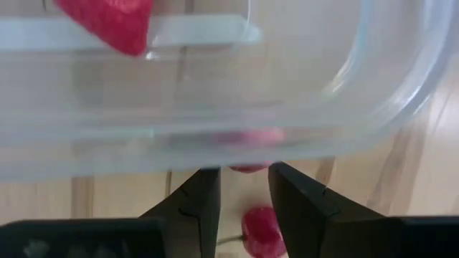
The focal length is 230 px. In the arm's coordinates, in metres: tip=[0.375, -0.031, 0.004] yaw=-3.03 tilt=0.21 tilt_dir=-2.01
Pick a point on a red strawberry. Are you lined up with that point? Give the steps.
Red strawberry: at (113, 18)
Where the gripper would land: (248, 162)
Offset right in the picture ≈ -0.050 m
Offset up in the picture ≈ 0.058 m
Picture right, in the arm's axes = (cos(yaw), sin(yaw)) = (cos(-3.03), sin(-3.03)) = (-0.994, -0.111)
Picture up, in the arm's axes = (-sin(yaw), cos(yaw)) = (0.111, -0.994)
Move = offset right × picture right + offset up × picture up = -0.050 × (-0.994, -0.111) + 0.058 × (0.111, -0.994) = (0.056, -0.052) m
Target = tip + move = (0.375, -0.031) + (0.056, -0.052) = (0.431, -0.083) m
Length of the move = √(0.056² + (-0.052)²) = 0.076 m
Lined up (within 0.02 m)? 0.076 ≥ 0.02, so no
